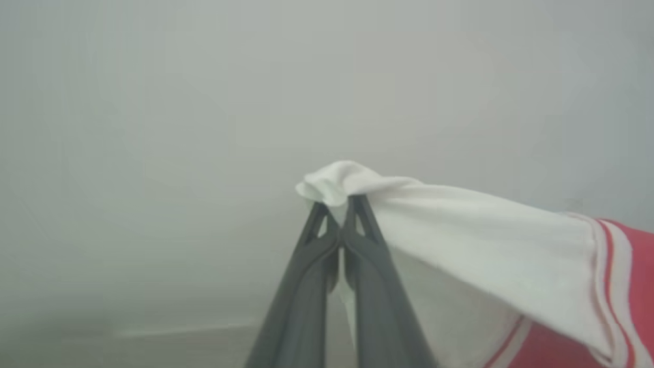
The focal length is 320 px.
1. Give the range difference of point (631, 168) relative to point (197, 14). [inches] Just the number.
8.4
2. how far away is point (651, 175) from the camera in this shot
[inches] Just the number.
26.1
3. How far is point (337, 132) from me, looking through this camera, in inches? Just the number.
20.9
4. Distance of point (295, 224) from the lens, in inches? Just the number.
23.5
5. I'd like the distance from the camera to point (159, 153). [inches] Just the number.
20.2
6. Find the depth of point (199, 197). [inches] Just the number.
21.8
